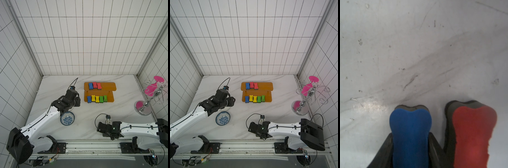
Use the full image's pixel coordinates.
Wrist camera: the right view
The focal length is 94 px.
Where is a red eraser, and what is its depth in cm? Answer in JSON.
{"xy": [472, 130], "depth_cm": 7.8}
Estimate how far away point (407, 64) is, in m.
0.091
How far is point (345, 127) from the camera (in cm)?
10.3
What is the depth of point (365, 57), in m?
0.091
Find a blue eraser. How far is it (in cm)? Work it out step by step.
Location: (410, 122)
Opposite edges: (392, 136), (427, 136)
Span in the image = 427 - 392 = 35 px
Actual span ≈ 2.9 cm
Depth = focal length × actual span / span in the image = 94 × 2.9 / 35 = 7.8 cm
